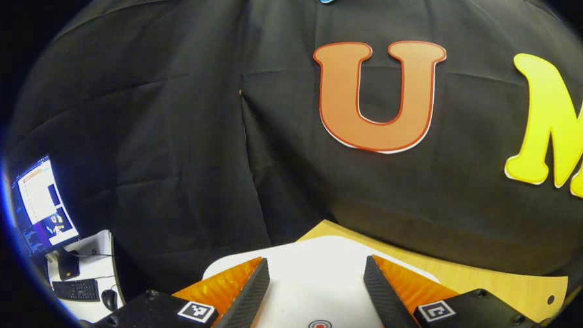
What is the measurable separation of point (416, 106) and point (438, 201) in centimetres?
24.3

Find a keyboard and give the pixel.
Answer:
[76,288]

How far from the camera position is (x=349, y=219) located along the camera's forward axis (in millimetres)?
590

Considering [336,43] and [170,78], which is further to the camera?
[170,78]

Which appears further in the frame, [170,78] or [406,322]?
[170,78]

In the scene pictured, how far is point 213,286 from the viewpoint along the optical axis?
0.315 feet

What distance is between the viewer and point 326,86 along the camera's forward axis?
494 mm

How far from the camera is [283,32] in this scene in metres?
0.543

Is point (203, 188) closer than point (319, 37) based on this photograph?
No

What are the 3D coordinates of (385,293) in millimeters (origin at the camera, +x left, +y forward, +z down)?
(-50, 87, 83)

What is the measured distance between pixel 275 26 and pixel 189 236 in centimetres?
92.4

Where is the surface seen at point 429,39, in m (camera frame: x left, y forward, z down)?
(-0.275, 0.290, -0.311)

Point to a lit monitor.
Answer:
[41, 204]

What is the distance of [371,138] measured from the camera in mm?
447

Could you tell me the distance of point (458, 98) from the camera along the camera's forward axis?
28.7 cm

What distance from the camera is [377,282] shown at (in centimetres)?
10.6

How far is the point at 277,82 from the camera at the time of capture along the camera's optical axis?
595 mm

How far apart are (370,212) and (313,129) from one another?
0.296 meters

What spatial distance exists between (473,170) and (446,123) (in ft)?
0.401
